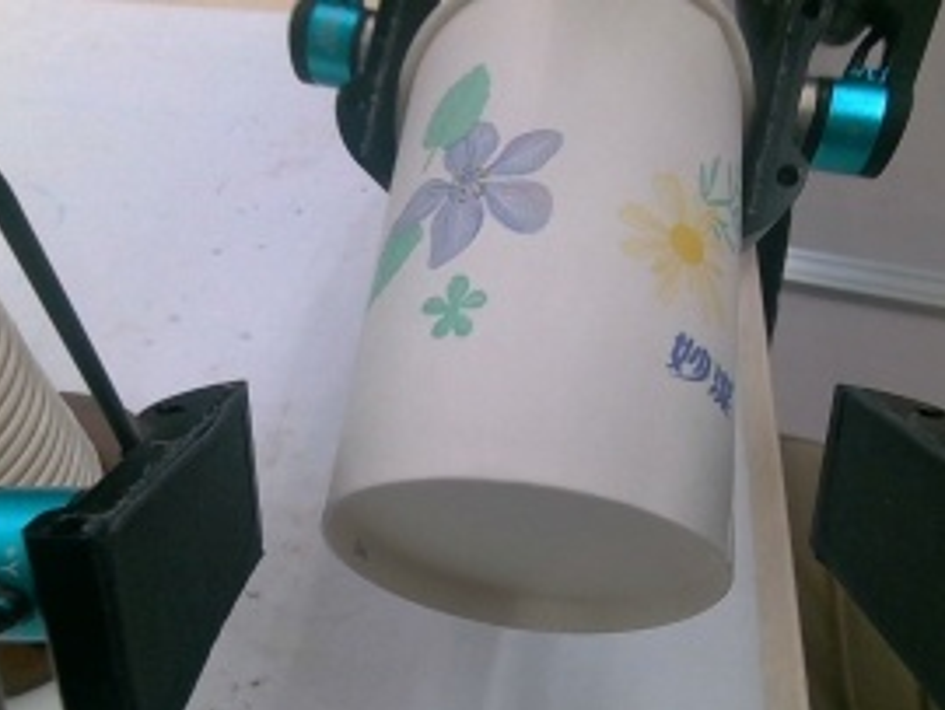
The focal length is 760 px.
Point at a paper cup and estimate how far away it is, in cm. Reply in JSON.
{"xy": [526, 508], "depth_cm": 8.8}
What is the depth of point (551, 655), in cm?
22.4
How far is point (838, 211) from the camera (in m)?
1.20
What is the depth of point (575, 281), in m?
0.09
